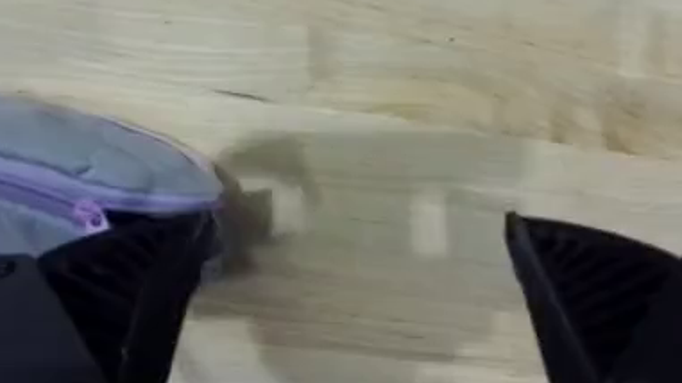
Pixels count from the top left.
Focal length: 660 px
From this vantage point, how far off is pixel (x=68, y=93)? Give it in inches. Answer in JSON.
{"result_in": 14.1}
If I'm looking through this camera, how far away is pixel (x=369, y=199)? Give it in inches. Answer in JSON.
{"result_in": 14.7}
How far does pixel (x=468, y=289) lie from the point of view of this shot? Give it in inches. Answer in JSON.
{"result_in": 15.0}
